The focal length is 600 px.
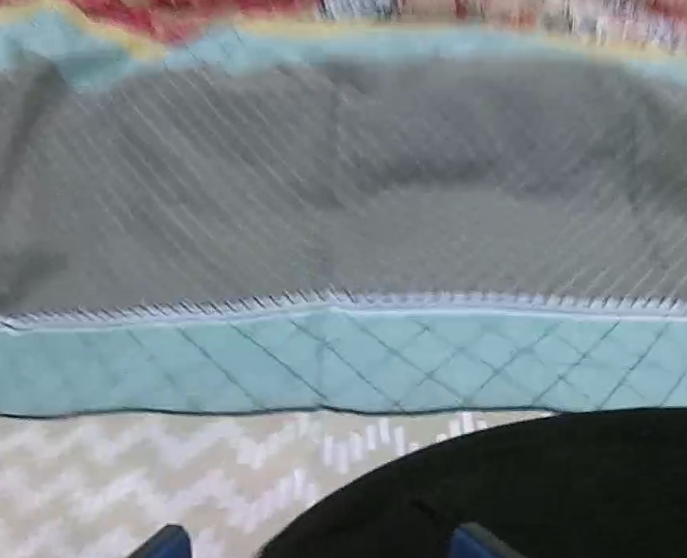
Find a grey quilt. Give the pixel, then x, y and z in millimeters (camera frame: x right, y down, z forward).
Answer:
(314, 208), at (-21, -53, 443)

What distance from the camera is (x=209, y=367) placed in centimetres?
34.6

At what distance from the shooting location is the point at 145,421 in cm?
31.8

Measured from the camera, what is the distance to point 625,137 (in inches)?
16.49

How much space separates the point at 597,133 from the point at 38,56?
1.568ft

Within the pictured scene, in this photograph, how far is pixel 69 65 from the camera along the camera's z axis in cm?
47.8

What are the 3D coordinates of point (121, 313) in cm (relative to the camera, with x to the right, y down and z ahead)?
(-15.3, 2.0, 39.4)

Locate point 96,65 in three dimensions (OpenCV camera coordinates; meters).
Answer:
(-0.221, -0.205, 0.491)

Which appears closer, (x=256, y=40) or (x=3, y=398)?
(x=3, y=398)

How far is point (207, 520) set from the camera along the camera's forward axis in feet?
0.862

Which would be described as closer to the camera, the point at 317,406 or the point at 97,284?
the point at 317,406

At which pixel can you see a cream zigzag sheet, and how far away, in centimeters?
(9,488), 28.7 centimeters

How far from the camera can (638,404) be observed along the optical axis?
0.984 ft

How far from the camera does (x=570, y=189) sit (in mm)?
429

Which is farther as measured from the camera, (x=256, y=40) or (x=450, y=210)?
(x=256, y=40)

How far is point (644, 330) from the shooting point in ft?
1.127

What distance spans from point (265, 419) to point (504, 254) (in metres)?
0.200

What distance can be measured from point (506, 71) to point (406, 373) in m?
0.266

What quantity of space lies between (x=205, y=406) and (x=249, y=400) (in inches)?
1.00
